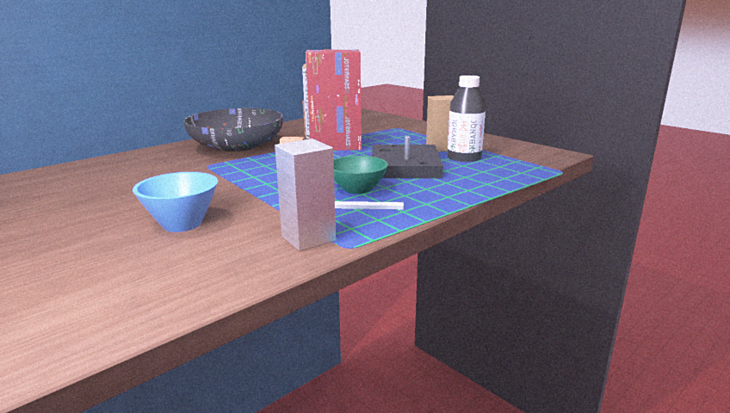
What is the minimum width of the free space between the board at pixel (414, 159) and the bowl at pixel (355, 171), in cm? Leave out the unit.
1.4
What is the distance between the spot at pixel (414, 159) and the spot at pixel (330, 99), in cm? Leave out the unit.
18.9
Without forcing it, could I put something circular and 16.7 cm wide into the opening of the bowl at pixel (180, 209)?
nope
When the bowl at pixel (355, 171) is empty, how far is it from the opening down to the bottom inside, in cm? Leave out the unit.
3.3
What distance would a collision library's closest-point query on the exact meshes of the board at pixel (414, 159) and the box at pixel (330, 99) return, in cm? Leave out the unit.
4.0
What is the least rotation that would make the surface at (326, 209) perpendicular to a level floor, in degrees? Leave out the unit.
0
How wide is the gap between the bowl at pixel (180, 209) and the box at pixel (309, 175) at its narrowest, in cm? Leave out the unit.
8.1
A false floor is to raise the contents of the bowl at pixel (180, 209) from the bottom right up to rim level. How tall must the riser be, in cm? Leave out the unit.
4.7
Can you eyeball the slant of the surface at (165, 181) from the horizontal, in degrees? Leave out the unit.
68
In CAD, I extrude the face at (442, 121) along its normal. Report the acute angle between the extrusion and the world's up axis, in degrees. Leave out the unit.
90
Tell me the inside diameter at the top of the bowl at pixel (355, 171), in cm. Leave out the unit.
7.4
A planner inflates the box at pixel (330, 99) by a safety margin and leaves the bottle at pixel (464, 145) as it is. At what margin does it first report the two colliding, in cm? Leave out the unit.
14.6
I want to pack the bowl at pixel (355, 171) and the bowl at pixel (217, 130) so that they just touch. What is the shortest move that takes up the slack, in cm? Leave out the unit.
18.6
